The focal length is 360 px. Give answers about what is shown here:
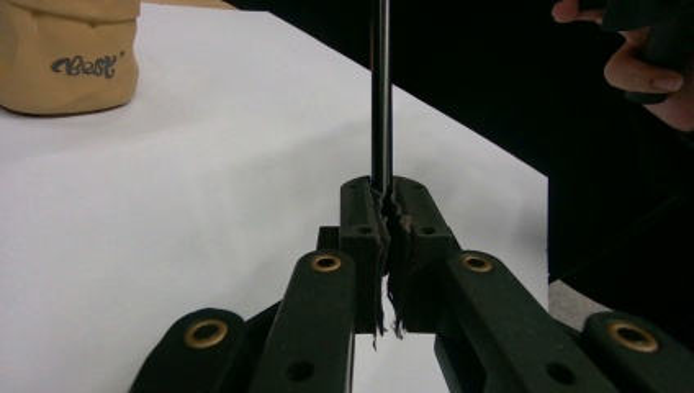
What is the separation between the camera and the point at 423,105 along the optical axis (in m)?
0.50

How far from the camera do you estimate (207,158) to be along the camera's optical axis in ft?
0.75

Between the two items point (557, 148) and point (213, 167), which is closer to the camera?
point (213, 167)

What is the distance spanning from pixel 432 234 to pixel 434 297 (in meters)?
0.01

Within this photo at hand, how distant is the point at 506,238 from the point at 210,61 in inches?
12.72

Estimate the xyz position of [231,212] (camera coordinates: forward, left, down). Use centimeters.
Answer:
(20.1, 6.5, 0.9)

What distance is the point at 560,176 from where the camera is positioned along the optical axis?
2.133ft

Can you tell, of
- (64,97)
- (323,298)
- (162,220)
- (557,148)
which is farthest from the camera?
(557,148)

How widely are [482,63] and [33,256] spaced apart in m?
0.73

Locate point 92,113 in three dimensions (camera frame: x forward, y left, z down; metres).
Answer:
(0.220, 0.158, -0.052)

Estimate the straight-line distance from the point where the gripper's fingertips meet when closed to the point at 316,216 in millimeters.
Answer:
118

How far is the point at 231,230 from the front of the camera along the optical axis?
0.19 metres

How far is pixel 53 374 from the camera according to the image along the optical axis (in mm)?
114

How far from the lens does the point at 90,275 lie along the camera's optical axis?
0.467 feet

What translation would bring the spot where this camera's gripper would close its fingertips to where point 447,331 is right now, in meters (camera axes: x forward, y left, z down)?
(-0.040, -0.010, 0.021)

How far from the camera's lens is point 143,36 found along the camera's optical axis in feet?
1.09

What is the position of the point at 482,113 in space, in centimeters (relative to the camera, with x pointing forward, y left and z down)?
(70.7, -27.4, -16.5)

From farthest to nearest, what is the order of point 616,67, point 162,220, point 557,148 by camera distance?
point 557,148 > point 616,67 > point 162,220

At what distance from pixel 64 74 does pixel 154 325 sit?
5.92 inches

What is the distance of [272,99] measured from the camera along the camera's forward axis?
33.4cm

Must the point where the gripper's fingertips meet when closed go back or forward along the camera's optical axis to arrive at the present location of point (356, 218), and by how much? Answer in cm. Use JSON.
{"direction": "back", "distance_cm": 2.6}

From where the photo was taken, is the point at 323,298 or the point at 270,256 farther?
the point at 270,256

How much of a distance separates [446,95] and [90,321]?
732 millimetres

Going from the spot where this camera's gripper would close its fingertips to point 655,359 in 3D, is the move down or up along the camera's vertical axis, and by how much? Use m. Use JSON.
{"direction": "down", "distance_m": 0.017}

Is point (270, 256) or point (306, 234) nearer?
point (270, 256)

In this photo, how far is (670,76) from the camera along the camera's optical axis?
20.8cm

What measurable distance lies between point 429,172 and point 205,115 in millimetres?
206
